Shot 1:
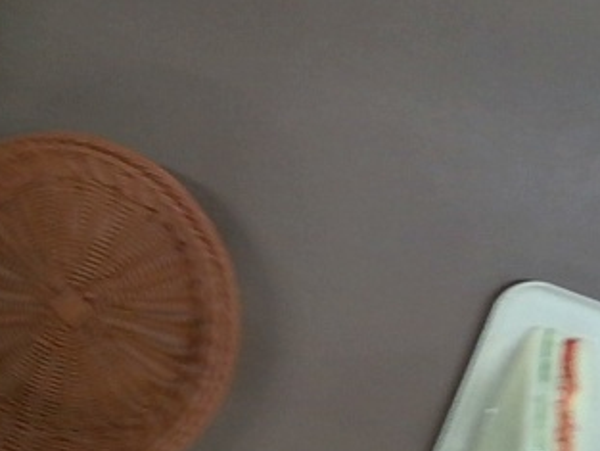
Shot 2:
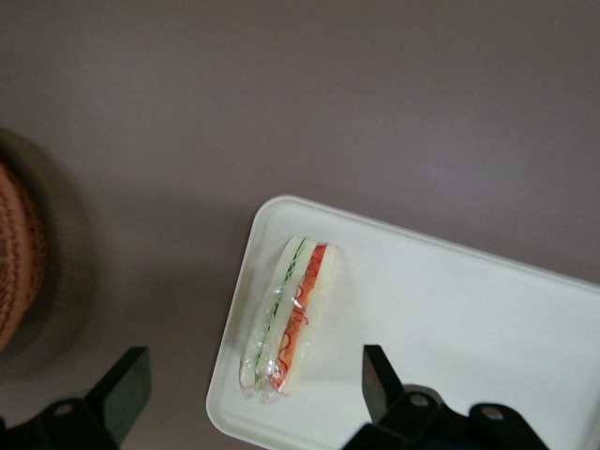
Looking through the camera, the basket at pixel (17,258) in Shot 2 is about 341 mm away.
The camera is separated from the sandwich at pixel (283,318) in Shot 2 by 309 mm.
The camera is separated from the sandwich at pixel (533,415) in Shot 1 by 582 mm.
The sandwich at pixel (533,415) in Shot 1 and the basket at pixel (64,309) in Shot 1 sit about 396 mm from each other.
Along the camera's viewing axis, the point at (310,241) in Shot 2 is 367 mm out.
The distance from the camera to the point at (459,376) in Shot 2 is 364 mm.
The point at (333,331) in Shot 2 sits 374 mm from the camera.
